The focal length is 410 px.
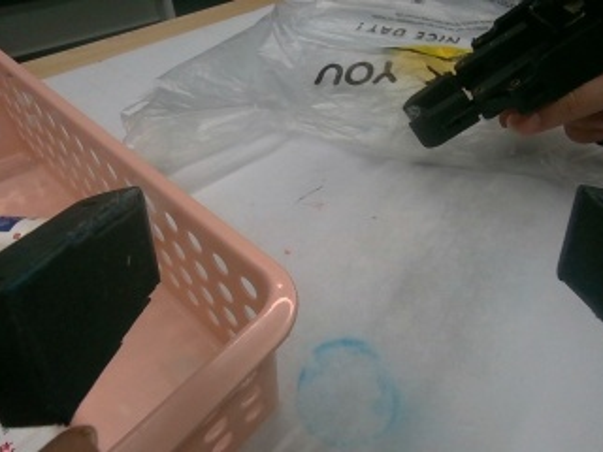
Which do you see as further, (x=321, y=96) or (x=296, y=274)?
(x=321, y=96)

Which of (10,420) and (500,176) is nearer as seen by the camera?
(10,420)

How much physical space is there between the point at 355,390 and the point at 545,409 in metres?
0.08

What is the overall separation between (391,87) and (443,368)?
253 mm

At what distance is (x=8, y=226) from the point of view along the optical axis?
0.21m

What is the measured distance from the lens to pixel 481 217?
25.2cm

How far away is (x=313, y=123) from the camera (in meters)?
0.33

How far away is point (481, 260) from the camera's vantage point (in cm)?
22.7

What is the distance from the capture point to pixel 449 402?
17.3cm

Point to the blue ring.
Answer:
(349, 390)

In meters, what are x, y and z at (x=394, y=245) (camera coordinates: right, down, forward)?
(0.055, 0.012, 0.238)

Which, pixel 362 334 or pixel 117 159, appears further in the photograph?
pixel 362 334

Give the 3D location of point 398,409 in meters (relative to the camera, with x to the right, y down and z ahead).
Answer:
(0.042, 0.079, 0.173)

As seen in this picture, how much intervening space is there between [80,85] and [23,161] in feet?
0.40

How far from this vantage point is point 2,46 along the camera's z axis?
1.48 metres

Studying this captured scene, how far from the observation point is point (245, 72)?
0.38 metres

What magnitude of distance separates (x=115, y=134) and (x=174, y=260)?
191 millimetres

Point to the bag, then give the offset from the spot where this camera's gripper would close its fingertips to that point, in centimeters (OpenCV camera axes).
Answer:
(332, 83), offset (1.5, -12.5, 26.5)

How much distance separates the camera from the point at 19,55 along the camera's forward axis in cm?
152.0
